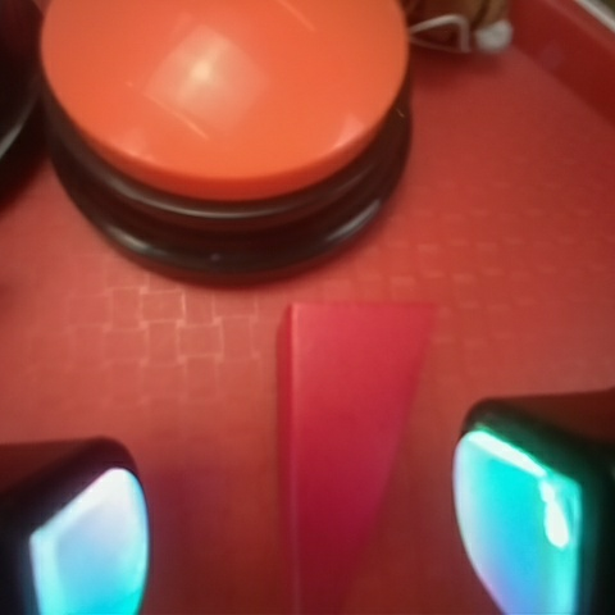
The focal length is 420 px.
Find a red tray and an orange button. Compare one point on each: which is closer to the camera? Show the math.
Red tray: at (563, 214), depth ≈ 11.7 cm
Orange button: at (213, 99), depth ≈ 7.4 cm
Depths: 7.4 < 11.7
Answer: orange button
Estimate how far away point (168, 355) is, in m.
0.095
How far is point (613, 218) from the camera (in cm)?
11.9
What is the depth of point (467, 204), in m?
0.113
